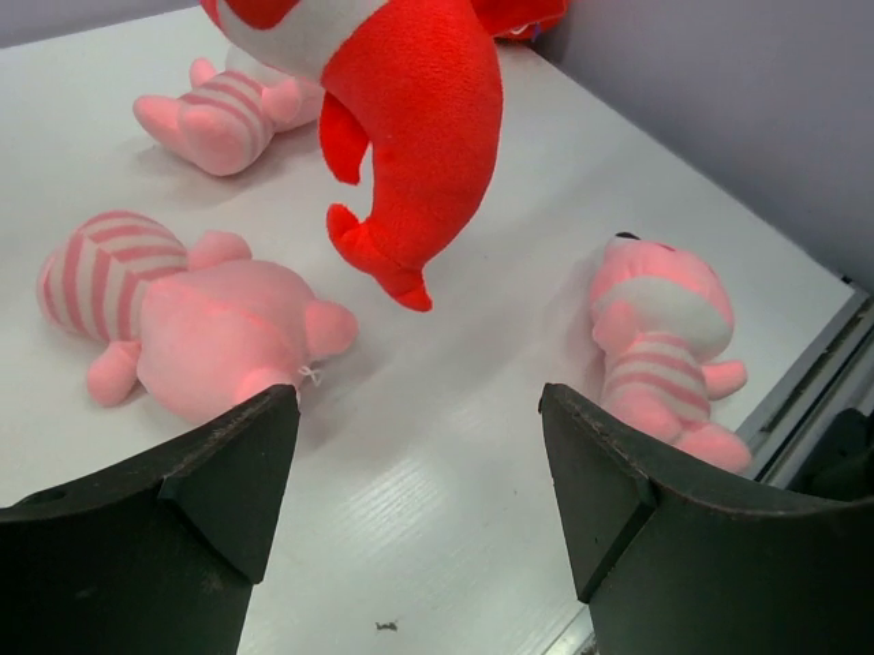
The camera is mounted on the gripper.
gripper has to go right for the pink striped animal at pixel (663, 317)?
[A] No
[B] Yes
[B] Yes
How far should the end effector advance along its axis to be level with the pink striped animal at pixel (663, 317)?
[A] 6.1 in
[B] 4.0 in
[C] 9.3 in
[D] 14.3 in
[A] 6.1 in
